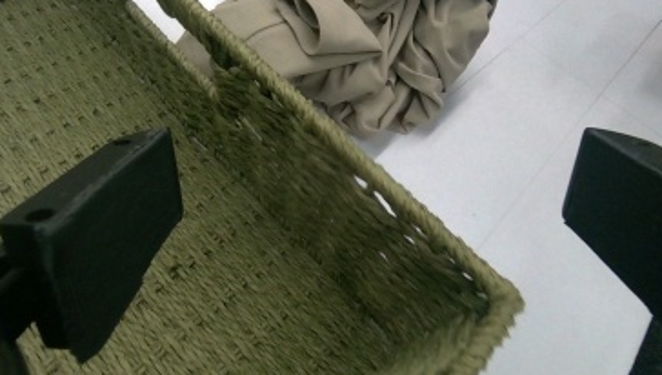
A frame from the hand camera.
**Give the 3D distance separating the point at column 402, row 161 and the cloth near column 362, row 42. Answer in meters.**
roughly 0.086 metres

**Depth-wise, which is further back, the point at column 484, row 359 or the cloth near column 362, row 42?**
the cloth near column 362, row 42

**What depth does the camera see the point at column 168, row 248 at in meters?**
roughly 0.217 metres

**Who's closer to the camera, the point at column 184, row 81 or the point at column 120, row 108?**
the point at column 184, row 81

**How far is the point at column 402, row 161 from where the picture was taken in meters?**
roughly 0.277 metres

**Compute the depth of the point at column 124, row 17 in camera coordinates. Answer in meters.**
roughly 0.227 metres

